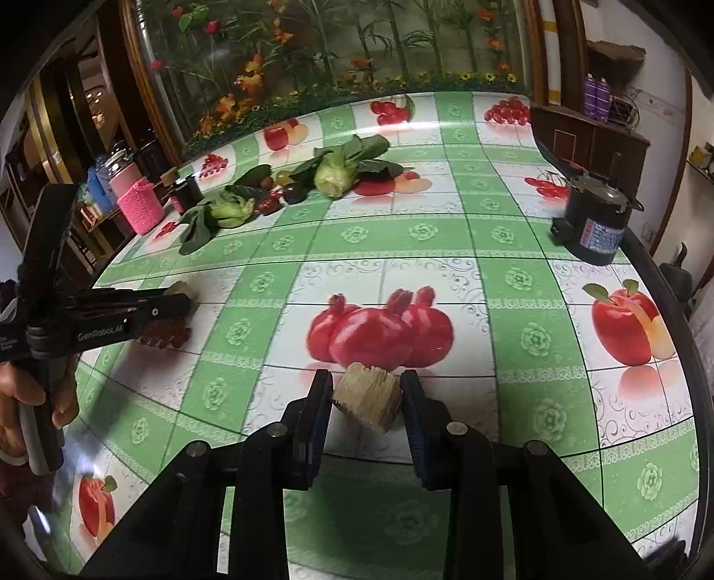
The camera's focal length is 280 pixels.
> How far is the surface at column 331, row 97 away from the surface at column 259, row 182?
0.942 meters
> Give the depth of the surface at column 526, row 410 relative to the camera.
0.114 meters
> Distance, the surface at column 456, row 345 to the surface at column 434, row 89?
1.200 meters
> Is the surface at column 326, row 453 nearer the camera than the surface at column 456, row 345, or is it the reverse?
the surface at column 326, row 453
